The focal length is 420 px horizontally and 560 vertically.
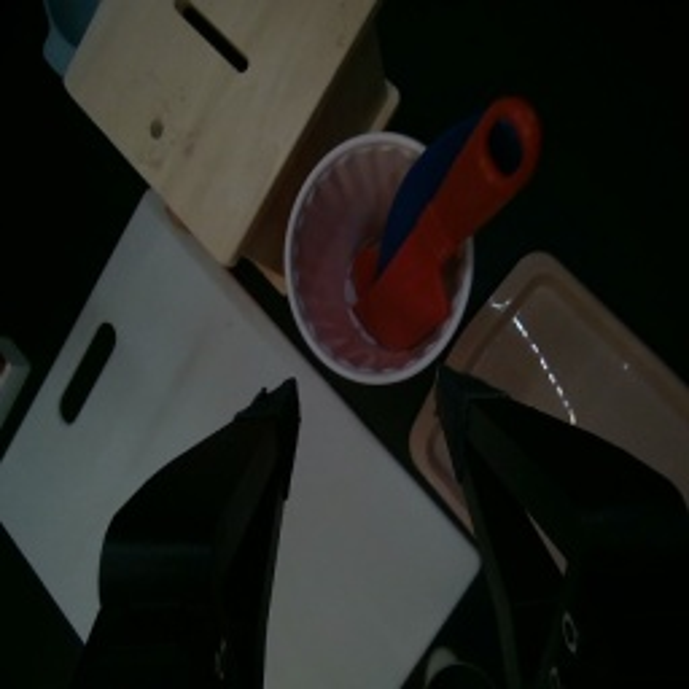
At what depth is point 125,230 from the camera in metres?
0.37

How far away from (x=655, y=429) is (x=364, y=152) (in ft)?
0.80

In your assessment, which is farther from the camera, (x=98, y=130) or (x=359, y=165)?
(x=98, y=130)

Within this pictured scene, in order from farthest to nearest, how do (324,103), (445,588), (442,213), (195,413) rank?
(195,413), (445,588), (324,103), (442,213)

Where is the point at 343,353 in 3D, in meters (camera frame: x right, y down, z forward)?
(-0.002, 0.003, 0.244)

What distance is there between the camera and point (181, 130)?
0.799 ft

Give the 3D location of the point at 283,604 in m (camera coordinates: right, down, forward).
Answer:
(-0.049, 0.151, 0.327)

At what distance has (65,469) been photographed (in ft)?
1.21

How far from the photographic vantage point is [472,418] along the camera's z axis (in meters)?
0.12

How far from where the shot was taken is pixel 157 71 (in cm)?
24.8

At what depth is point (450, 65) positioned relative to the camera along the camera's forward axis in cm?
32.1

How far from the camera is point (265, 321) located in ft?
1.11

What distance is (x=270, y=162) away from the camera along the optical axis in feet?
0.76

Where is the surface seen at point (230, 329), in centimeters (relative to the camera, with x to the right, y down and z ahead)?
(-9.6, -1.0, 34.4)

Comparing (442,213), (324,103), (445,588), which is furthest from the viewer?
(445,588)

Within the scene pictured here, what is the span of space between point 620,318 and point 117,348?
39.8 centimetres

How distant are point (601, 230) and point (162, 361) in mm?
349

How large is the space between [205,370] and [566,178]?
298 millimetres

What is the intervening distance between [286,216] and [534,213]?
179 mm

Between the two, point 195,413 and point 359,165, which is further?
point 195,413

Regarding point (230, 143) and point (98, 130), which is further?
point (98, 130)

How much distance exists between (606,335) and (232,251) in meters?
0.25

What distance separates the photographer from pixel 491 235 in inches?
12.22
